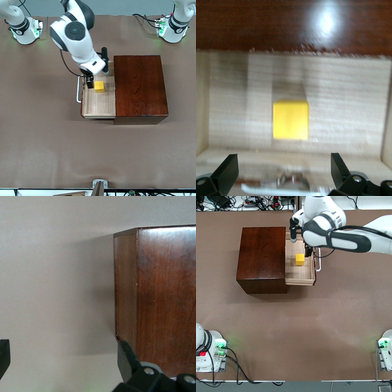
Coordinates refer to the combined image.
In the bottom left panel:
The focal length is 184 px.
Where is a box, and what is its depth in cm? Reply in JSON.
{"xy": [173, 302], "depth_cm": 38.8}
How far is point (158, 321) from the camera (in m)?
0.396
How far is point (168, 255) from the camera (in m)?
0.369
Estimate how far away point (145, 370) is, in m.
0.107
